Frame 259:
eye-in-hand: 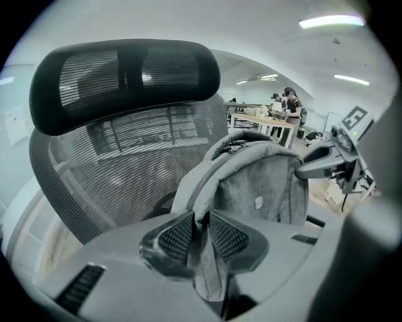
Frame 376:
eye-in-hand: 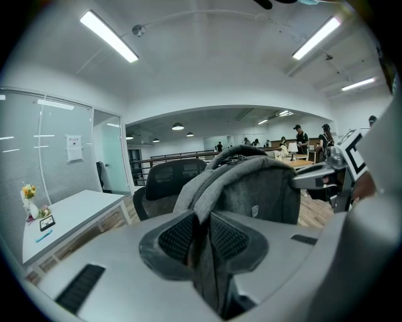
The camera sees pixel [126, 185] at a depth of 2.49 m.
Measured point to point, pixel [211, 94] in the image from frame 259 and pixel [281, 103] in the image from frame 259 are 2.24 m apart.
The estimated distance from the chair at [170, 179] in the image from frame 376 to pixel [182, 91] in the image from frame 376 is 2.75 m.
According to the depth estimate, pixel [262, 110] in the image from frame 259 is 1.60 m from the camera.
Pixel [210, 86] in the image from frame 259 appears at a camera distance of 0.19 m.
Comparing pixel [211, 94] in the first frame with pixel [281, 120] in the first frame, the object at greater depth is pixel [281, 120] in the first frame.
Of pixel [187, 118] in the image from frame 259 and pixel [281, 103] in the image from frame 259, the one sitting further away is pixel [281, 103] in the image from frame 259.
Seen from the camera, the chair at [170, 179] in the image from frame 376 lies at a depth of 0.48 m.
